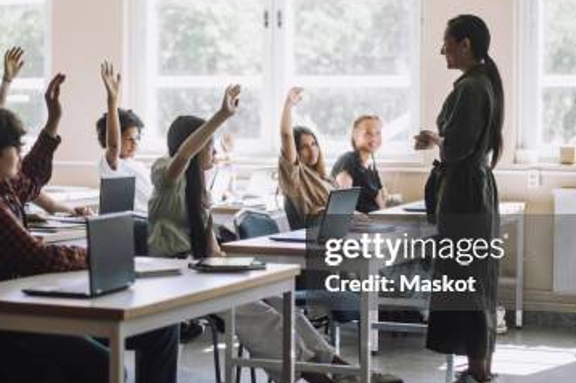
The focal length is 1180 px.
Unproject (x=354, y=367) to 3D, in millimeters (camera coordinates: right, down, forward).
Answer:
(241, 639, 4315)

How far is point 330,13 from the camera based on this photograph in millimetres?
8223

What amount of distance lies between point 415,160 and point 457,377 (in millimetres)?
2666

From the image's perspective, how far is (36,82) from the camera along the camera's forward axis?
8.90 metres

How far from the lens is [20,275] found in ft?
10.6

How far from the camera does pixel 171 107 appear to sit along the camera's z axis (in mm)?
8651

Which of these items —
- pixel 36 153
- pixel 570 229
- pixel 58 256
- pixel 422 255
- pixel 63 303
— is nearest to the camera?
pixel 63 303

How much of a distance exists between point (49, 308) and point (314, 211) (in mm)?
2904

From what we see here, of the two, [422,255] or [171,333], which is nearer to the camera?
[171,333]

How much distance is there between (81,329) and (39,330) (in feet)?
0.35

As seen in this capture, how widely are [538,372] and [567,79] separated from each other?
2528 millimetres

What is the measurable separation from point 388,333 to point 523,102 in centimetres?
185

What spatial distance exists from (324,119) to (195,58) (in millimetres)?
1097

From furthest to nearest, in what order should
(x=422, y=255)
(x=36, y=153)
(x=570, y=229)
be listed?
(x=570, y=229)
(x=422, y=255)
(x=36, y=153)

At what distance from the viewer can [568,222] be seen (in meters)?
7.51

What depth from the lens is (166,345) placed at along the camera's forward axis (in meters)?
3.62

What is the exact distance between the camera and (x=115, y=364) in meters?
2.71

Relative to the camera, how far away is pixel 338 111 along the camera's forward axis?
27.0 feet

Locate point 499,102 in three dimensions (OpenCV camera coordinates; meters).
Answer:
(0.88, -0.37, 4.95)

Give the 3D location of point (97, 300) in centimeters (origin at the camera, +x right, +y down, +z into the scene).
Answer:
(-46, 26, 280)

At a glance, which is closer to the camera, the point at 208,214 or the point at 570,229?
the point at 208,214

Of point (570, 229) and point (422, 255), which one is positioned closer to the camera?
point (422, 255)

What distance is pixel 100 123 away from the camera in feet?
20.2
